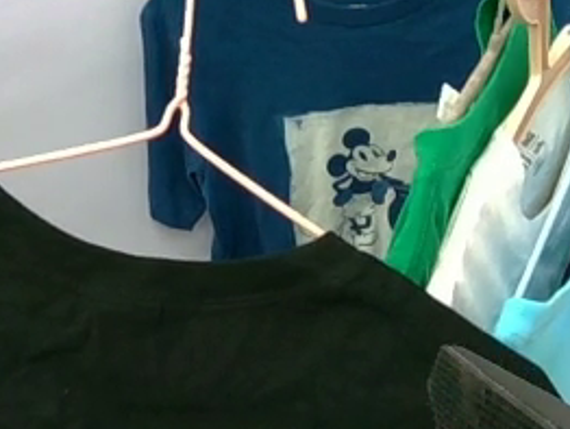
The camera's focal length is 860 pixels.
**Question:** Is the spot at pixel <27, 395> or is the spot at pixel <507, 238> the farther one from the camera? Answer in JSON.
**Answer:** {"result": "spot at pixel <507, 238>"}

**Question:** Quick one: the spot at pixel <142, 9> or the spot at pixel <164, 327>, which is farther out from the camera? Answer in JSON.
**Answer:** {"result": "spot at pixel <142, 9>"}

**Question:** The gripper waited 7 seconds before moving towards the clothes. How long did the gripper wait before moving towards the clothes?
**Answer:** 7 seconds

**Question:** Can you tell me which is farther away, the t-shirt at <231, 423> or the spot at pixel <492, 417>? Answer in JSON.
**Answer:** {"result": "t-shirt at <231, 423>"}

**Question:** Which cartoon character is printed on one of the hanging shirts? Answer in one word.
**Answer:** Mickey

**Question:** Given the spot at pixel <360, 129> and the spot at pixel <410, 356>, return the one closer to the camera. Answer in JSON.
**Answer:** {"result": "spot at pixel <410, 356>"}

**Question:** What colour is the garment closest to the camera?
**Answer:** Black

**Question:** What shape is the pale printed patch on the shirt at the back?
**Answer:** The patch is roughly rectangular.

